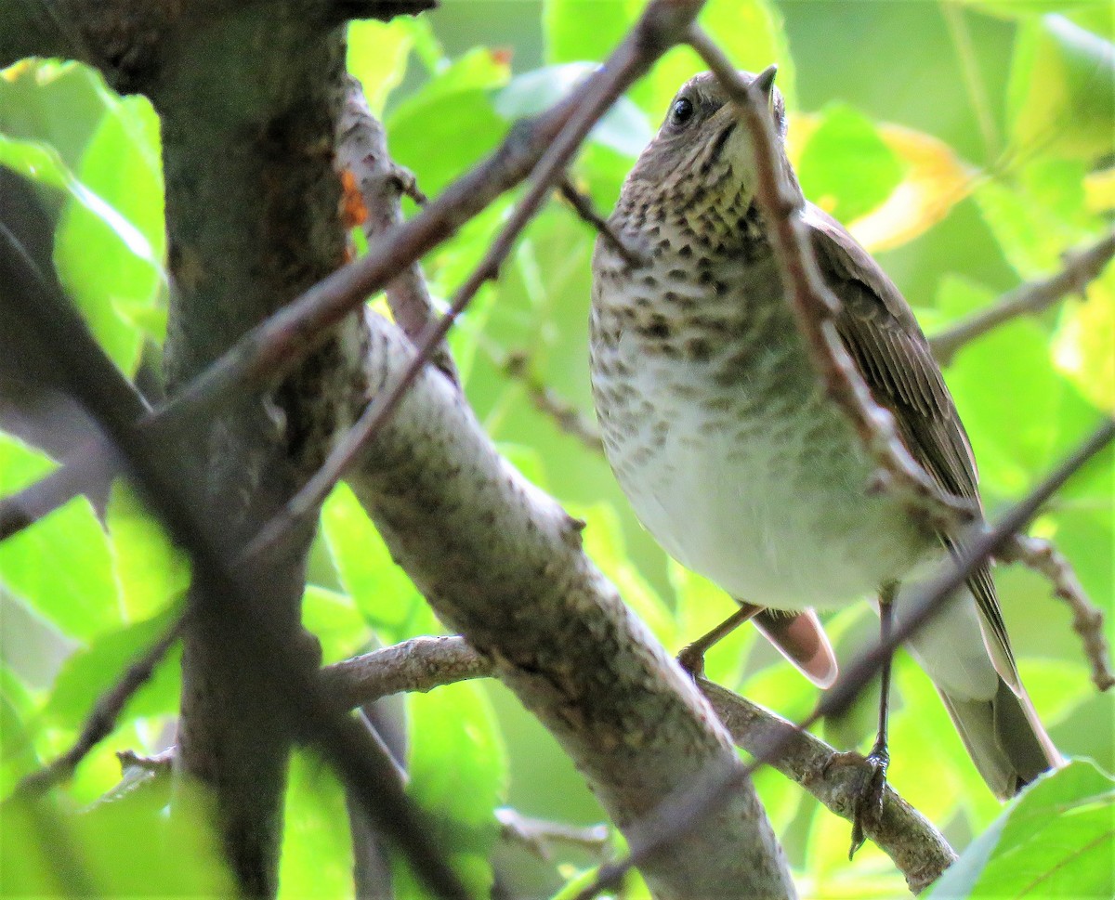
Question: what is distance of the surface at (650, 747) to the camera
I need it in centimetres. Leave out the unit.
Answer: 25.1

Question: the bird located at (780, 428) or the surface at (190, 229) nearer to camera
Answer: surface at (190, 229)

Question: please estimate depth for the surface at (200, 2)
I need it in centimetres. Leave out the unit.
Answer: 21.0

Question: I'd like to know the distance between the bird located at (780, 428) and the surface at (650, 747). I need it in centimetres. Leave out the unit.
Answer: 7.5

Question: depth from camera for the surface at (189, 67)
I need it in centimetres. Leave out the unit.
Answer: 21.2

